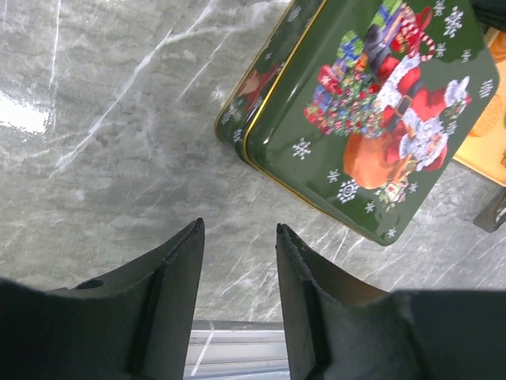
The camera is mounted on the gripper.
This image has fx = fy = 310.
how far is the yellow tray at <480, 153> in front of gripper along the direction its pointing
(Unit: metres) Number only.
0.20
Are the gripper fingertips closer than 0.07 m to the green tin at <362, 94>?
no
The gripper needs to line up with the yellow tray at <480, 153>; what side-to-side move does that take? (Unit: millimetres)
288 to the right
